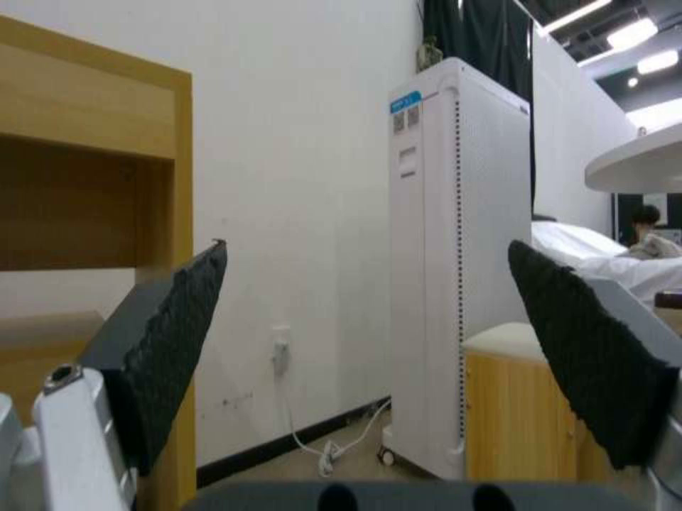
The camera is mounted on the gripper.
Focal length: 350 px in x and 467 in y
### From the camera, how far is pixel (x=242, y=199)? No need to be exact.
4 feet

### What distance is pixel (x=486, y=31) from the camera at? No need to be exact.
8 feet

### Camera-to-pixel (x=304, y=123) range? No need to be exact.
5 feet

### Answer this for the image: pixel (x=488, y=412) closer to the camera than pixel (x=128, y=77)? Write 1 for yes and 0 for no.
0

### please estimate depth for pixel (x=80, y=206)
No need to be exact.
2 feet

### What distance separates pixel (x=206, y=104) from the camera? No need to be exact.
4 feet

